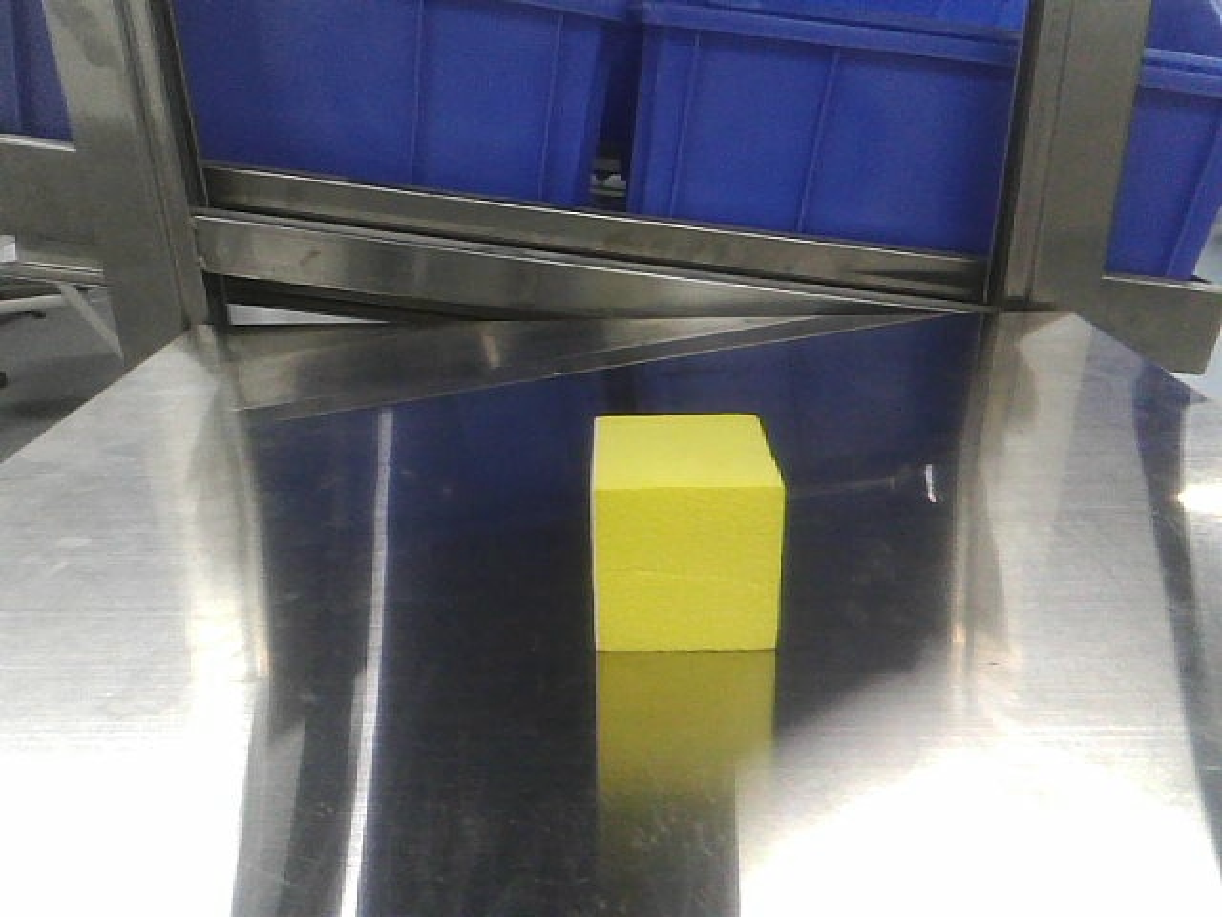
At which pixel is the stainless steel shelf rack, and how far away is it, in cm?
(144, 281), 65.6 cm
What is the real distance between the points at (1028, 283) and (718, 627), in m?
0.476
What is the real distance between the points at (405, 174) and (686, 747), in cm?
55.4
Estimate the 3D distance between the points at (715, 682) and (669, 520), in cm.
6.2
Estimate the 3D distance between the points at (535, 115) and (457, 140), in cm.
6.4
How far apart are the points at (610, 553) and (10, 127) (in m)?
0.693
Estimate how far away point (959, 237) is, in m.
0.737
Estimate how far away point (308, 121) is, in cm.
72.0
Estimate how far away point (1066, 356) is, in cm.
67.4
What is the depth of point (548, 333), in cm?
68.4
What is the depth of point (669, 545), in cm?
29.3
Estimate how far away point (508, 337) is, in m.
0.681
